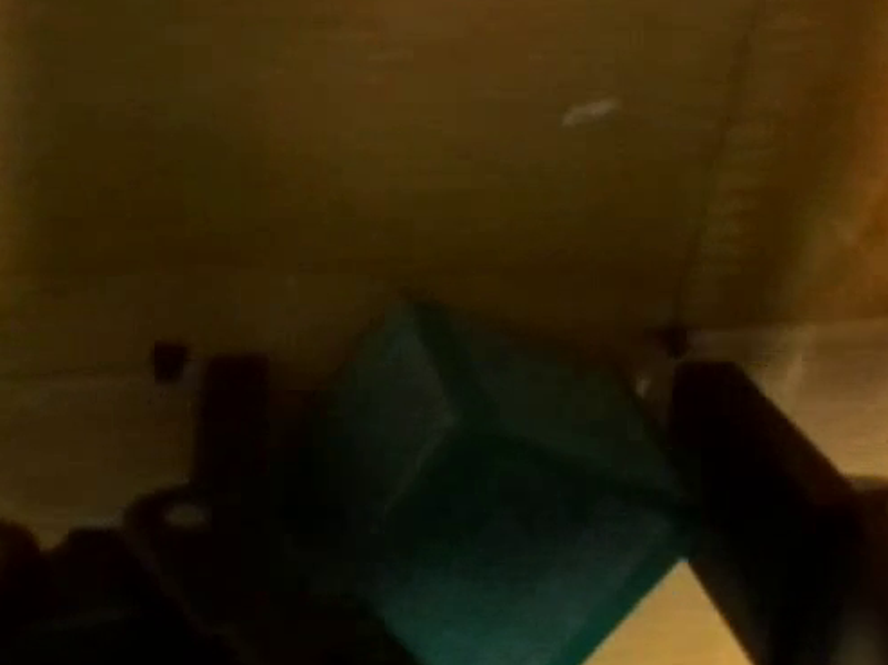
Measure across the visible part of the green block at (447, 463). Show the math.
Real size ≈ 4.3 cm
Endpoints: (341, 372), (626, 617)
Apparent size = √((626 - 341)² + (617 - 372)²) = 376 px
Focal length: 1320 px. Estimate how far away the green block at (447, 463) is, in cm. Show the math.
Distance = focal length · real size / apparent size = 1320 · 4.3 / 376 = 15.1 cm
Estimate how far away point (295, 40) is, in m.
0.137
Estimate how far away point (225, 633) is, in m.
0.097
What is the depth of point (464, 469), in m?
0.137
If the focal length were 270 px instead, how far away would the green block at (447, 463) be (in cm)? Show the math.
Distance = focal length · real size / apparent size = 270 · 4.3 / 376 = 3.1 cm
